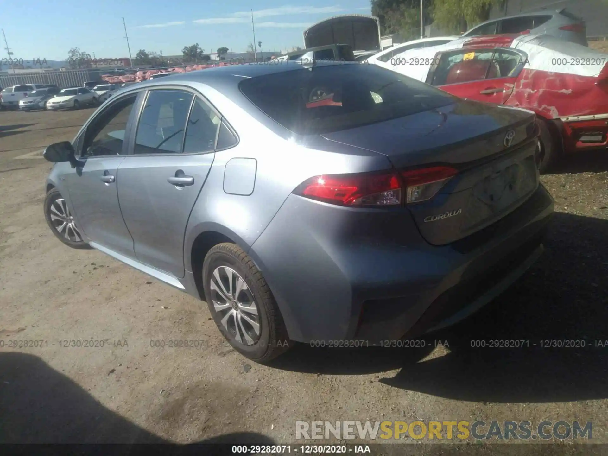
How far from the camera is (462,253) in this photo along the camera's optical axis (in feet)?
7.47

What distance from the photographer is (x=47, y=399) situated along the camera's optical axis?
2869 mm

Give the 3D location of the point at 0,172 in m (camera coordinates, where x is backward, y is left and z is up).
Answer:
(-9.84, 6.21, 1.14)

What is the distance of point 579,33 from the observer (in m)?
9.30

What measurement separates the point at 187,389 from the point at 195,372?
15cm

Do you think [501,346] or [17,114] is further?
[17,114]

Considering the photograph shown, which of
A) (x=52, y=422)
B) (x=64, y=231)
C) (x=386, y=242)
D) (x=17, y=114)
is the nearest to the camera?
(x=386, y=242)

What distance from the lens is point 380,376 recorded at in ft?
9.00

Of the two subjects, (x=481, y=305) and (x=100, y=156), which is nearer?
(x=481, y=305)

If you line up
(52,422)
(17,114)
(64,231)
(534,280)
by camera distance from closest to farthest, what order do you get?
(52,422) < (534,280) < (64,231) < (17,114)

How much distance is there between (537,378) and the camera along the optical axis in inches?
100

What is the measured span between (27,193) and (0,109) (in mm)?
33729

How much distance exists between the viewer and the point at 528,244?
2738 mm

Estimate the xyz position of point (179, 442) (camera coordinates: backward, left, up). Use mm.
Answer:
(-2434, 630, -1085)

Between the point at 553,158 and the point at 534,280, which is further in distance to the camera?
the point at 553,158

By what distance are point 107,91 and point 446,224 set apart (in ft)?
113

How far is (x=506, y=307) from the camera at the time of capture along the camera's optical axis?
3168 millimetres

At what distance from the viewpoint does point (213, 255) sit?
2830 mm

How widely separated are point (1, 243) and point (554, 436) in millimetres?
5715

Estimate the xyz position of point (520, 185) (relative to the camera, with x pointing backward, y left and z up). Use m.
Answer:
(-2.71, -1.22, 0.24)

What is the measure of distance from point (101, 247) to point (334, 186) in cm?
277

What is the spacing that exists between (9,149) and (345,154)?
14.6 metres

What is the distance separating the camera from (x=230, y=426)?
2490 mm
